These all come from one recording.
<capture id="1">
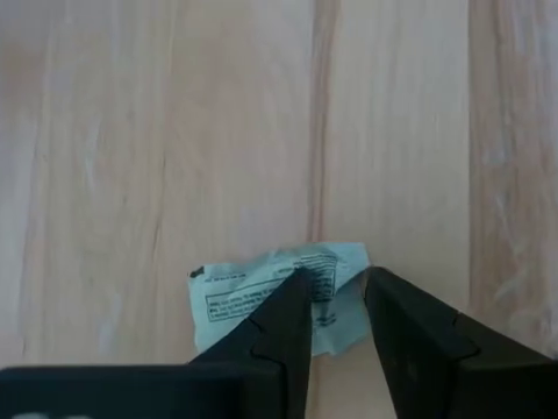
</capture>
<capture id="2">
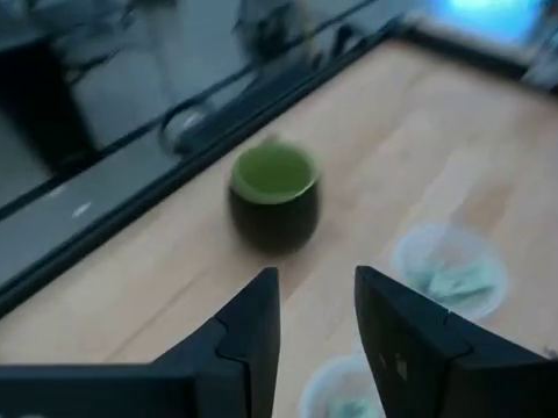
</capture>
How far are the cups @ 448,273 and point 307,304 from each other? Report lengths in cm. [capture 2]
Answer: 16.3
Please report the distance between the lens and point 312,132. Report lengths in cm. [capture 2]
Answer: 58.4
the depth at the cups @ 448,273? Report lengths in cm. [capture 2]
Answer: 41.4
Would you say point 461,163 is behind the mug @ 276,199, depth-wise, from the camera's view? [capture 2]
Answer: Yep.
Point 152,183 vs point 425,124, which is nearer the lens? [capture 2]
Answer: point 152,183
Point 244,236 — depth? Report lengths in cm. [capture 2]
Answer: 38.9
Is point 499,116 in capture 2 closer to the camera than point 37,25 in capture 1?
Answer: Nope.
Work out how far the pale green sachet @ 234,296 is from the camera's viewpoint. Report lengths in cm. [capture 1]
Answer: 9.2
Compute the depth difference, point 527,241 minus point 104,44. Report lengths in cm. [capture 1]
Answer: -2.6
